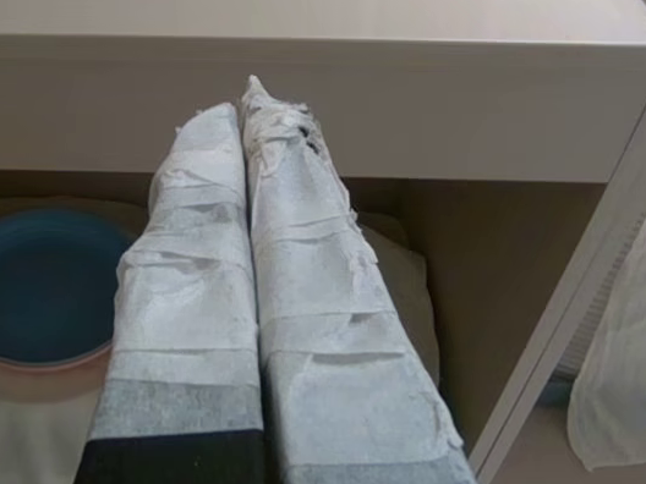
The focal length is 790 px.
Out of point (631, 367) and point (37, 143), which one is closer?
point (37, 143)

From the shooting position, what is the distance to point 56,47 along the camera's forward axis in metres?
0.359

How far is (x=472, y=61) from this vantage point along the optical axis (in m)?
0.396

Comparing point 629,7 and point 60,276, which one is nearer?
point 629,7

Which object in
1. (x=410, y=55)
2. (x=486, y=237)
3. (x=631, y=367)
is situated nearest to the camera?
(x=410, y=55)

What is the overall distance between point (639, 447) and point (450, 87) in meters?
0.534

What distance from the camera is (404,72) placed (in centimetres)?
39.7

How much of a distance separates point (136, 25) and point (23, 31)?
2.16 inches

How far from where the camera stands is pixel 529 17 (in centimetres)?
40.9

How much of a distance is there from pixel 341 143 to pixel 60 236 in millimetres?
444

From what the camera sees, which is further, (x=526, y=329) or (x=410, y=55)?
(x=526, y=329)

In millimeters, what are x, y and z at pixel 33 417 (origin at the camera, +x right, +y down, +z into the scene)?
(-251, 153, 665)

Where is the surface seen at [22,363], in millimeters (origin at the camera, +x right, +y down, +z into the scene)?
(-263, 108, 666)

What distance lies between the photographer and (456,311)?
74.0 centimetres

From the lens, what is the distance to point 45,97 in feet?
1.256

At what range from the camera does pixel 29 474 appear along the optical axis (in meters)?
0.670

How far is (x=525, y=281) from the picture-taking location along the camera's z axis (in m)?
0.607

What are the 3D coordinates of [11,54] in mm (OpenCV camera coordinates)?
(-152, -91, 359)

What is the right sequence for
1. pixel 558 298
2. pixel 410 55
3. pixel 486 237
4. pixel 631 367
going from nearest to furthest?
pixel 410 55 < pixel 558 298 < pixel 486 237 < pixel 631 367

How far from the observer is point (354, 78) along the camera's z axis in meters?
0.395

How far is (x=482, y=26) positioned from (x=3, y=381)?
0.504m

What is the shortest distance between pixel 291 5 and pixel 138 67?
85 mm
